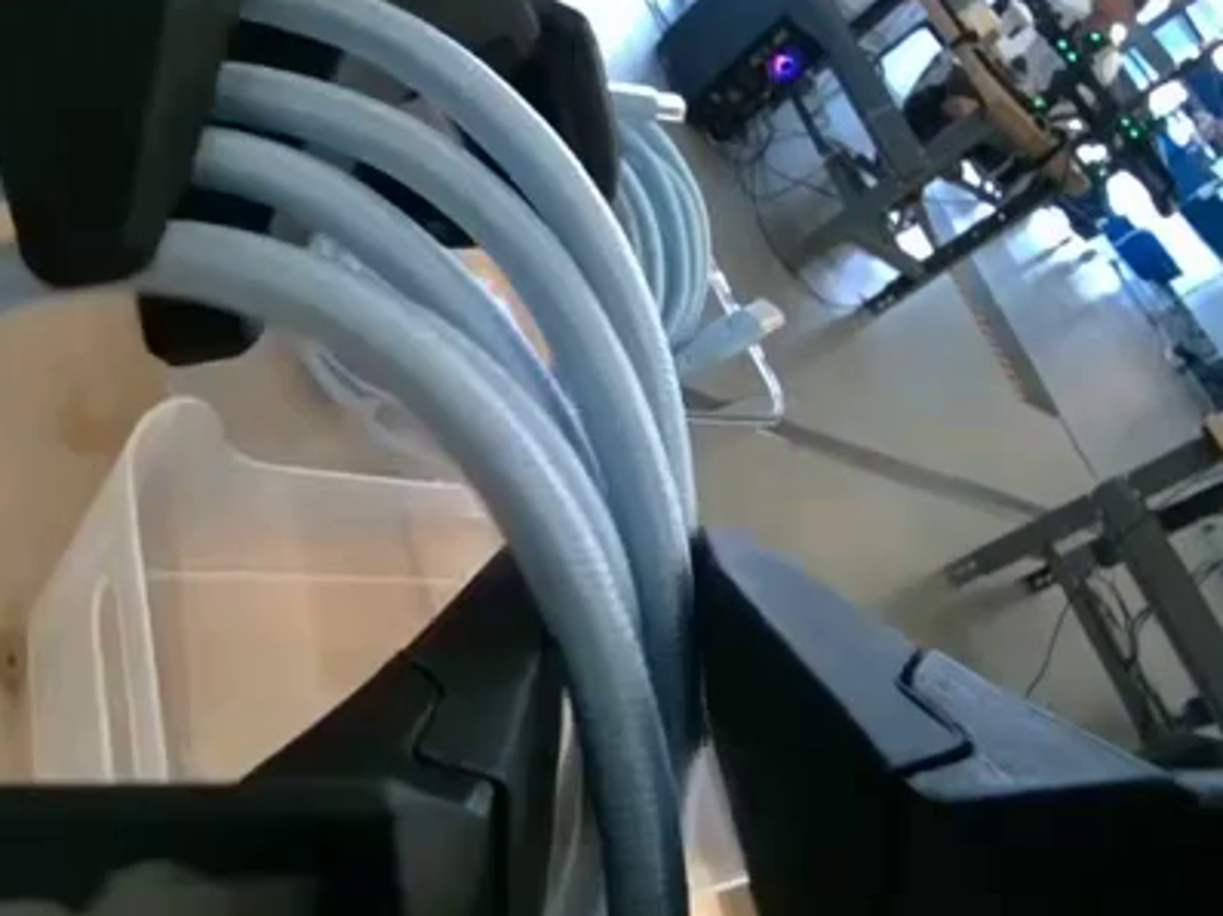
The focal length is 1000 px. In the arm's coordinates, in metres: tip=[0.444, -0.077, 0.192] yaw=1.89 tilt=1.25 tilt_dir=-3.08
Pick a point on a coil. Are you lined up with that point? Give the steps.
Coil: at (606, 585)
Spot straight below the gripper: below the image
Offset right in the image ≈ -0.016 m
Offset up in the image ≈ -0.014 m (as if seen from straight overhead; perspective puts the point's pixel above the landing spot)
Image right, in the arm's axes = (cos(yaw), sin(yaw)) = (cos(1.89), sin(1.89)) = (-0.314, 0.949)
Image up, in the arm's axes = (-sin(yaw), cos(yaw)) = (-0.949, -0.314)
Move = offset right × image right + offset up × image up = -0.016 × (-0.314, 0.949) + (-0.014) × (-0.949, -0.314) = (0.018, -0.011) m
Target = tip + move = (0.444, -0.077) + (0.018, -0.011) = (0.462, -0.088) m
Distance to move = √(0.018² + (-0.011)²) = 0.021 m
Lined up (within 0.02 m)? 0.021 ≥ 0.02, so no
